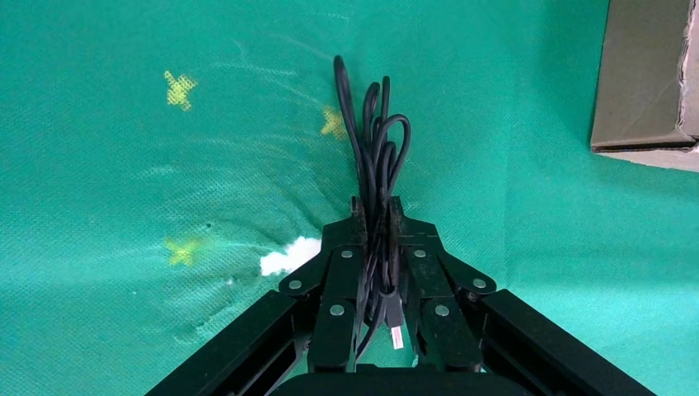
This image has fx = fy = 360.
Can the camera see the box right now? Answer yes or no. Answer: Yes
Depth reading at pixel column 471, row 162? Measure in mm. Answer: 189 mm
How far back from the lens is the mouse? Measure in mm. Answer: No mouse in view
